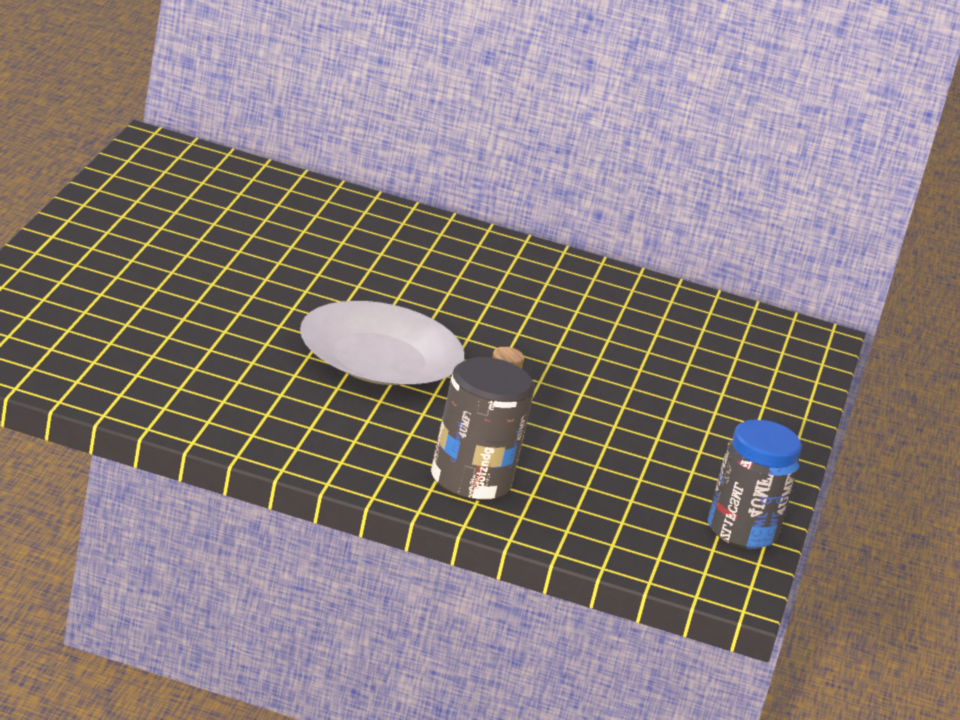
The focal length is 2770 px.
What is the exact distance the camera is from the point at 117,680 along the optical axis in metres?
3.405

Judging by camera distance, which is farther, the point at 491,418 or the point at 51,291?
the point at 51,291

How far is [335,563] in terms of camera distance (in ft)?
10.824

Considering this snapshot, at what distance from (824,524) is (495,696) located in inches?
36.09

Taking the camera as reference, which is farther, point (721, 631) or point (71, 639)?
point (71, 639)

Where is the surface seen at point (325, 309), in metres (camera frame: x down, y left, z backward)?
(-0.049, 0.150, -2.689)

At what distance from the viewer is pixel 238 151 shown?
3.012 meters

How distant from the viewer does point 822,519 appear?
409.4cm

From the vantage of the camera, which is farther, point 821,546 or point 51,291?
point 821,546

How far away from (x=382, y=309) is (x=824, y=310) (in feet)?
1.810

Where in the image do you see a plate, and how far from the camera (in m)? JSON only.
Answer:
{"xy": [381, 342], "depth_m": 2.685}

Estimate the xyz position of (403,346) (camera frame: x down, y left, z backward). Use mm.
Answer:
(-13, 74, -2687)

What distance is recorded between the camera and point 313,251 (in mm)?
2836

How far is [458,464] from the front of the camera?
245.1 centimetres

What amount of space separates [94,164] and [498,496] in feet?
2.272

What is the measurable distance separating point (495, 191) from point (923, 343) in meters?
1.803

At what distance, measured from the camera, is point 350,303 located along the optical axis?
8.888 ft

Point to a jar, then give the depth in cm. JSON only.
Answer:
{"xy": [755, 484], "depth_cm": 245.0}

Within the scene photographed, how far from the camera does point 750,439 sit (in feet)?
8.046
